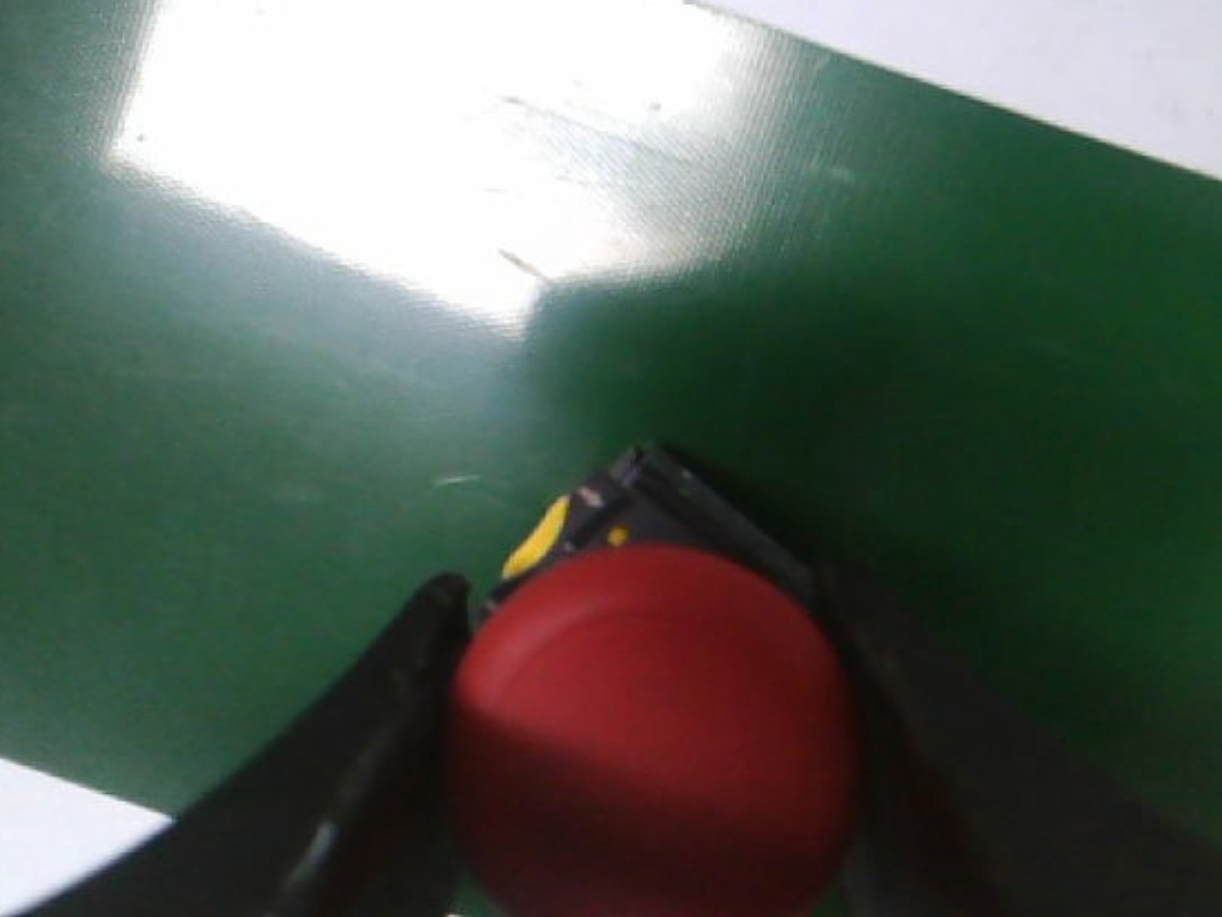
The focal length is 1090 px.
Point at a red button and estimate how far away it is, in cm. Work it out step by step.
Location: (655, 748)
Endpoints: (450, 731), (855, 731)
Size in the image = 855 - 450 = 405 px
Real size ≈ 3.3 cm
Depth = focal length * real size / size in the image = 1090 * 3.3 / 405 = 8.9 cm
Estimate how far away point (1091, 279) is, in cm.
16.5
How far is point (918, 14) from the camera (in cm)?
23.8
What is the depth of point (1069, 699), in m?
0.167
